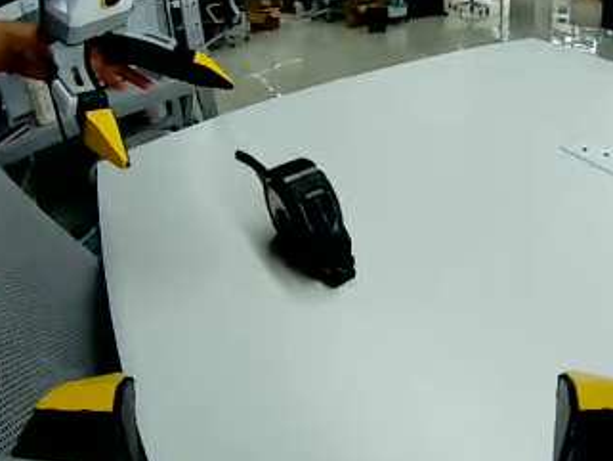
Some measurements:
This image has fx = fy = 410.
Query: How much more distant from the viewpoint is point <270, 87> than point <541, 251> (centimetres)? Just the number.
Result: 271.2
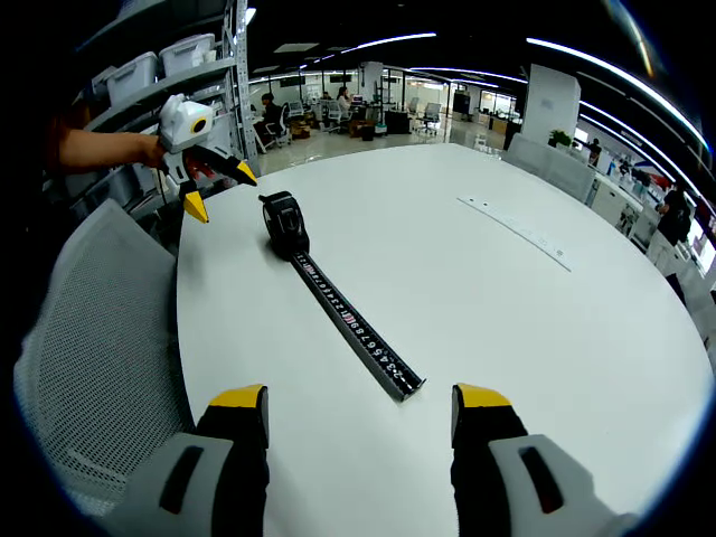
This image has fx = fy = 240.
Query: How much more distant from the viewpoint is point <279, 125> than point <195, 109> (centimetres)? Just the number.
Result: 337.1
